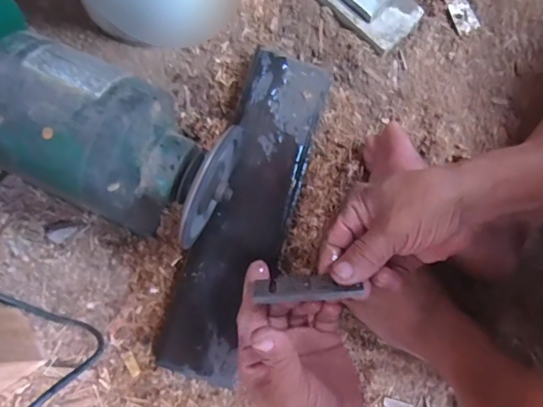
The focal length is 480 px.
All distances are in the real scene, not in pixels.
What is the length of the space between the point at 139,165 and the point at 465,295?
426mm

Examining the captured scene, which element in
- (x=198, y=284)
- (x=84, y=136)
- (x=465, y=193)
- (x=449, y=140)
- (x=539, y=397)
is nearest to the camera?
(x=539, y=397)

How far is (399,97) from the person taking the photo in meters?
0.611

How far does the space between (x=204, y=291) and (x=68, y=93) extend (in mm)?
243

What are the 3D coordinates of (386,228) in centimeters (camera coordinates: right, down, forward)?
(8.3, 1.8, 34.8)

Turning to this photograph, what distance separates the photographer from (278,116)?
1.836 ft

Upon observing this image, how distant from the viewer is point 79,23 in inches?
23.94

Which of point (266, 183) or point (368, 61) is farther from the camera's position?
point (368, 61)

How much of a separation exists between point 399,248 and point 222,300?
9.33 inches

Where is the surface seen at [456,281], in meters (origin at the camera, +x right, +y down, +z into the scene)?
(0.231, 0.097, 0.600)

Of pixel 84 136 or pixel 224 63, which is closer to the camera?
pixel 84 136

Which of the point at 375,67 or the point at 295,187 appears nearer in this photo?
the point at 295,187

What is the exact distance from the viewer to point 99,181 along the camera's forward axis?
0.399 m

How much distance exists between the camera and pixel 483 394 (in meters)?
0.358

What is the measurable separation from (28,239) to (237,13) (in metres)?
0.375

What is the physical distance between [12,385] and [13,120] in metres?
0.296

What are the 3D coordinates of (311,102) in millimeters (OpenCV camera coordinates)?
(47, -118, 566)

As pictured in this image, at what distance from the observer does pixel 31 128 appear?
393 mm

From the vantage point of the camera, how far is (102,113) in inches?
15.44

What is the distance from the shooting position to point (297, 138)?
0.558 meters

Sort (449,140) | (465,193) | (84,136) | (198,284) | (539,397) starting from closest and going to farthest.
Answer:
(539,397) → (465,193) → (84,136) → (198,284) → (449,140)

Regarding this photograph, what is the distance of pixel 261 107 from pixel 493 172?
28.7cm

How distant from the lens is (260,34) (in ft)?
2.039
